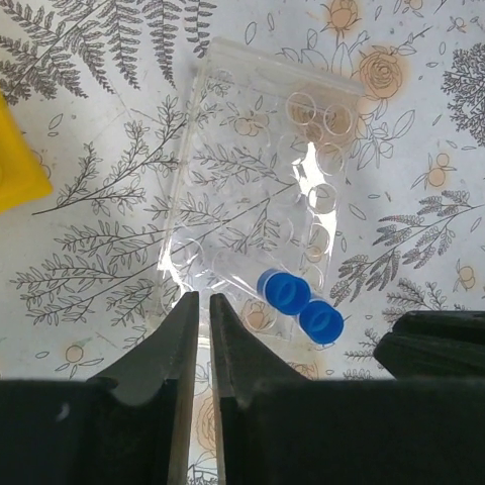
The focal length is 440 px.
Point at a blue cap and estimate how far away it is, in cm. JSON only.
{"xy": [320, 318], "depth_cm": 14.2}
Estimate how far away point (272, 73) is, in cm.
22.7
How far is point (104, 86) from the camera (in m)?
0.210
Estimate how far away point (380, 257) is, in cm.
24.3
